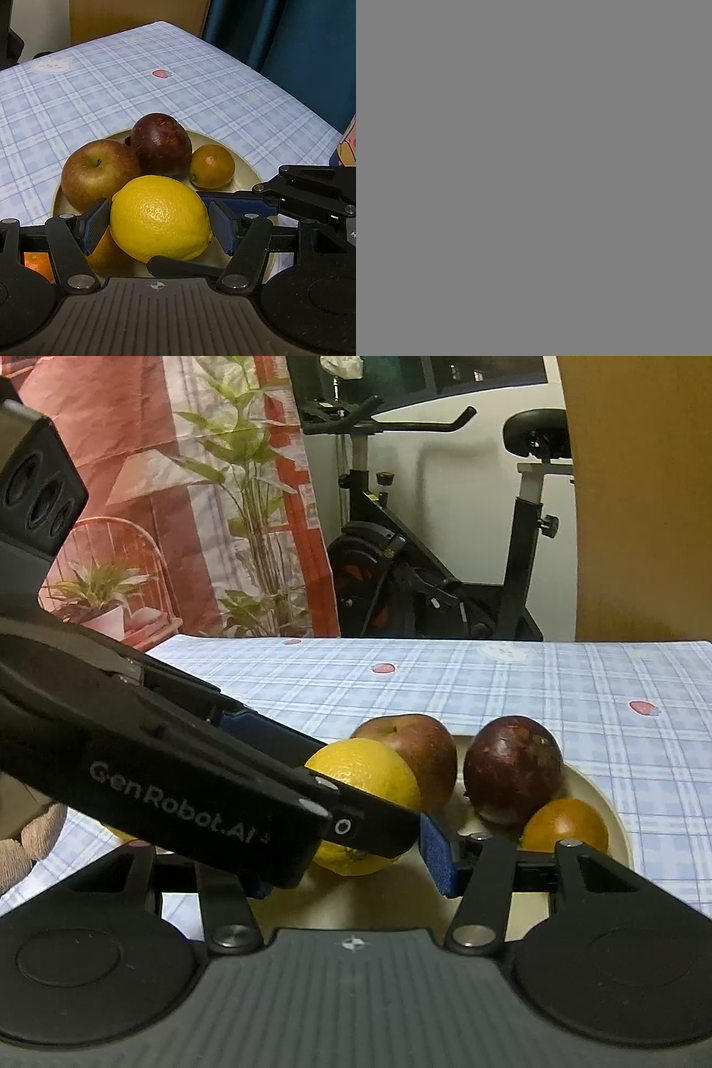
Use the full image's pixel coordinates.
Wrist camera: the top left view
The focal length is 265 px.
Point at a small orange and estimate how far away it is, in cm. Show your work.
Position in the image: (212, 166)
Endpoints: (190, 162), (234, 173)
Apparent size = √((234 − 190)² + (173 − 162)²) = 45 px
True size ≈ 4.2 cm
Depth = focal length × true size / apparent size = 265 × 4.2 / 45 = 24.7 cm
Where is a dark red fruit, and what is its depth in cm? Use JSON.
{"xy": [161, 144], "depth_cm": 21.7}
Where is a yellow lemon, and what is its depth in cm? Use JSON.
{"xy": [159, 218], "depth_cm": 12.8}
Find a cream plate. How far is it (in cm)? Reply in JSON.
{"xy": [247, 166], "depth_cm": 25.2}
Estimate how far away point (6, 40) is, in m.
0.79
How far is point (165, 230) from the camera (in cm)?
12.6
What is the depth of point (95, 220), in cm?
11.4
